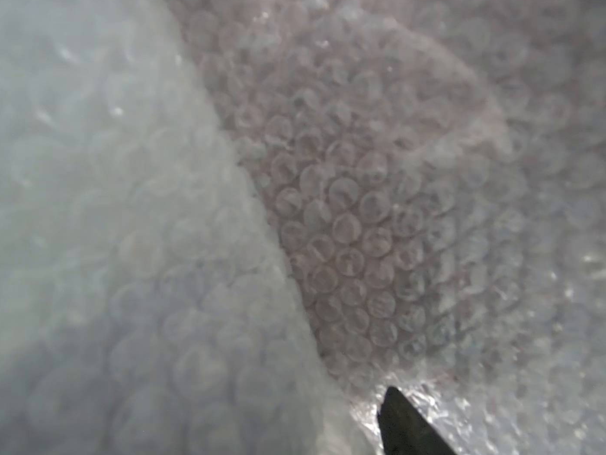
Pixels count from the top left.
the bubble wrap @ [459, 137] vertical alignment error from the tool axis, hand camera (inches): 2.9 up
the bubble wrap @ [459, 137] lateral side relative to the gripper: right
forward reach from the fingertips to the bubble wrap @ [459, 137] (inches): 1.0
